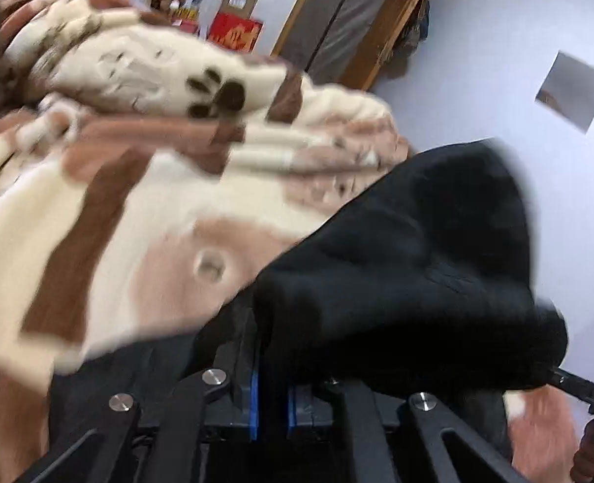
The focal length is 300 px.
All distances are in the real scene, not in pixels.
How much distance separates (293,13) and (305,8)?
0.228 metres

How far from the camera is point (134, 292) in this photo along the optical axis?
27.7cm

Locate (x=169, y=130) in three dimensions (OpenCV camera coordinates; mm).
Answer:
(-219, -194, 470)

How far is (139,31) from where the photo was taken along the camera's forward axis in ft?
1.432

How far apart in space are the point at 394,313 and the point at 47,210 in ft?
1.236

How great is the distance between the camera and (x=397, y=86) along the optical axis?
2.220m

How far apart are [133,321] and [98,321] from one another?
0.036 metres

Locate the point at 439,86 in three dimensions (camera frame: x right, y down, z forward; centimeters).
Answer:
(103.6, -108.1, 177.2)

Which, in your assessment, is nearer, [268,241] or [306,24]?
[268,241]

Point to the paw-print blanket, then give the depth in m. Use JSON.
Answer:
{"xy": [43, 214], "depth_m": 0.263}

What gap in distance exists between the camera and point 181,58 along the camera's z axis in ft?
1.535

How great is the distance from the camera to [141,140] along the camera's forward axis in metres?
0.432

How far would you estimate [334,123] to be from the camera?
0.709 meters

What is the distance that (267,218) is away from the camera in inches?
18.29

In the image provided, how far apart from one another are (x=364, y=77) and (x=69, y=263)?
2.409 metres

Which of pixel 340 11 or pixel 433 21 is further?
pixel 340 11

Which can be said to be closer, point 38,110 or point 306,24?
point 38,110

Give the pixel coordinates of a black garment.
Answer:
(412, 264)

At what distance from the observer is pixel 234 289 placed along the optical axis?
346mm
